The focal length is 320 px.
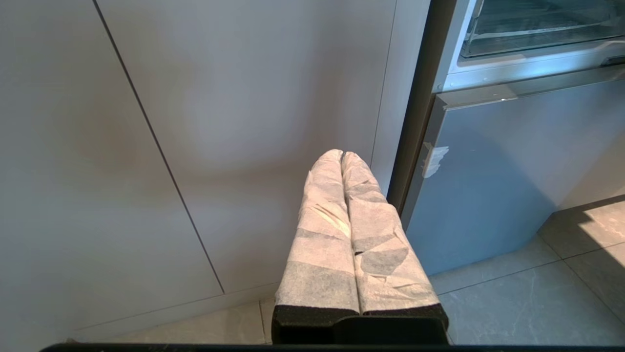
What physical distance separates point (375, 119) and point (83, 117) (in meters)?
0.569

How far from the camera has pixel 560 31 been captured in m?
0.763

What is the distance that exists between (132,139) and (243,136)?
205 mm

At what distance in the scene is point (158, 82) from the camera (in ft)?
1.748

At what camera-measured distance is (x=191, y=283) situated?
99.1 centimetres

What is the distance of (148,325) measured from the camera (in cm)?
110.6

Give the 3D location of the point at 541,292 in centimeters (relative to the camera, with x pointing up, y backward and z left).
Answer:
(-44.0, -122.9, -89.3)

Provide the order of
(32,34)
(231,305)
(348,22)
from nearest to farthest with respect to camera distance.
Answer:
(32,34) → (348,22) → (231,305)

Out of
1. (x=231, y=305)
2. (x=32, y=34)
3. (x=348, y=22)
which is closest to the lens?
(x=32, y=34)

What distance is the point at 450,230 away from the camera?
1.028 metres

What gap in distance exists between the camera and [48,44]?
45.3 cm

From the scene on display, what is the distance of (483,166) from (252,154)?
1.945 feet

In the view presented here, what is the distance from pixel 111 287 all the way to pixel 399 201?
0.855 metres

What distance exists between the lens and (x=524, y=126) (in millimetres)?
762

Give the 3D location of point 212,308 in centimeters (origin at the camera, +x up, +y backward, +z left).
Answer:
(-46.7, -114.6, 35.8)

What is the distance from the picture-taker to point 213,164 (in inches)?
27.05

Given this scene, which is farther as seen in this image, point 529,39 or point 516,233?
point 516,233

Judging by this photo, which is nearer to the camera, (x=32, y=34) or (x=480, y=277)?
(x=32, y=34)

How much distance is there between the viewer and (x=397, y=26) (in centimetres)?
58.9

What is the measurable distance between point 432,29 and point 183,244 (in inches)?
30.68

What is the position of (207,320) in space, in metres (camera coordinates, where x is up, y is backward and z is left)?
(-0.513, -1.152, 0.380)

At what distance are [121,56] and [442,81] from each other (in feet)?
1.990

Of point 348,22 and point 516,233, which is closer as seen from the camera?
point 348,22
